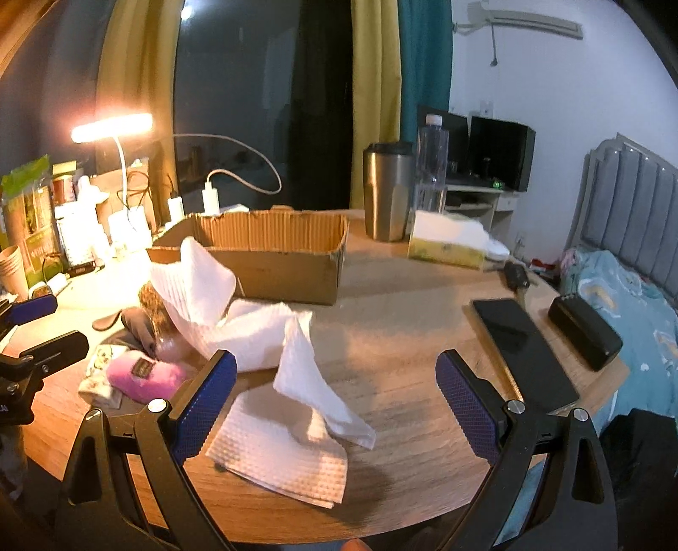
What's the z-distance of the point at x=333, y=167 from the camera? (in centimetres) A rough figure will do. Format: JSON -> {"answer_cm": 103}
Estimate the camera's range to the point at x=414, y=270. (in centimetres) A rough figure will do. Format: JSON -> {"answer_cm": 36}
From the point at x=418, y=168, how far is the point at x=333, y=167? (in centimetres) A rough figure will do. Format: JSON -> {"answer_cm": 65}
